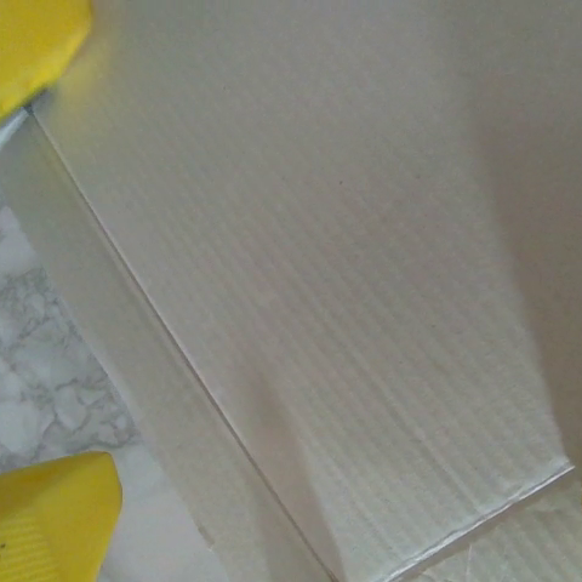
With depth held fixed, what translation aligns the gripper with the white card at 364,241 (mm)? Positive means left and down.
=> (-2, -35)
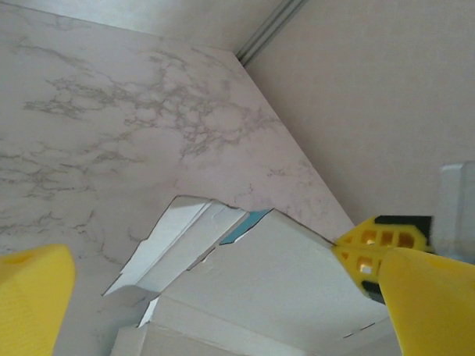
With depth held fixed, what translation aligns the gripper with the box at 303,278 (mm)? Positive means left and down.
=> (-63, 130)
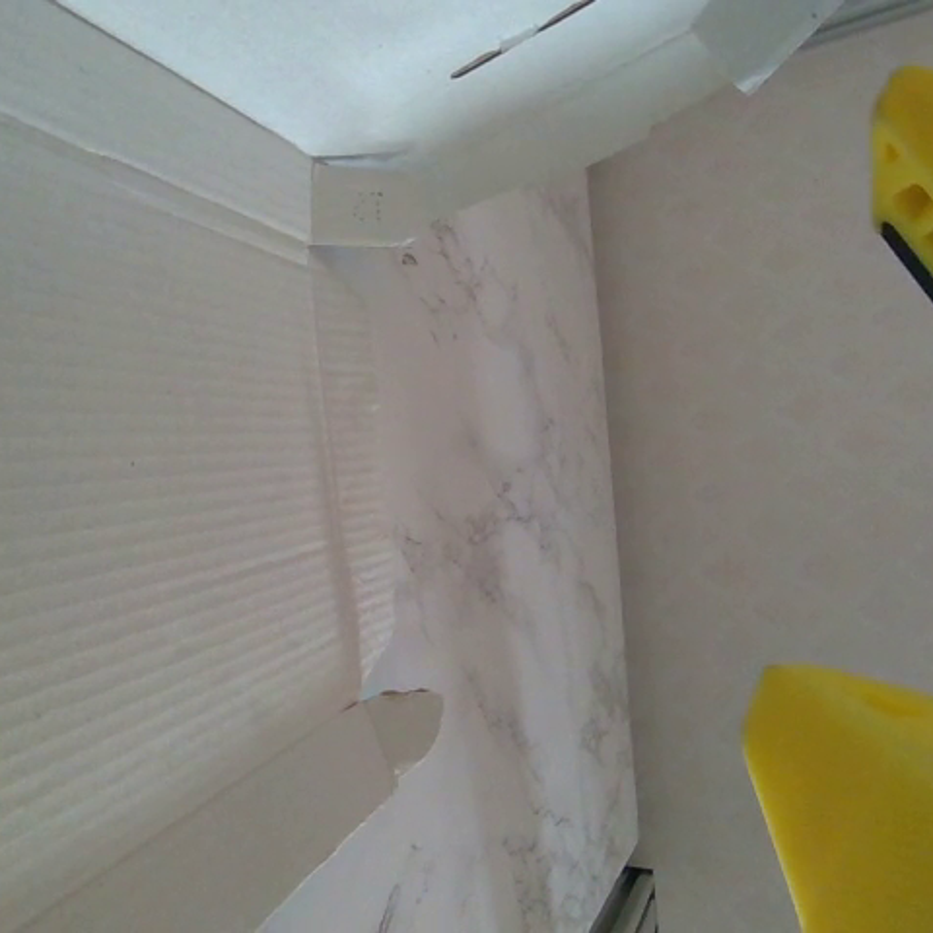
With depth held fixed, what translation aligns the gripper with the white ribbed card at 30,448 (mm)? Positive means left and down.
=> (56, -12)
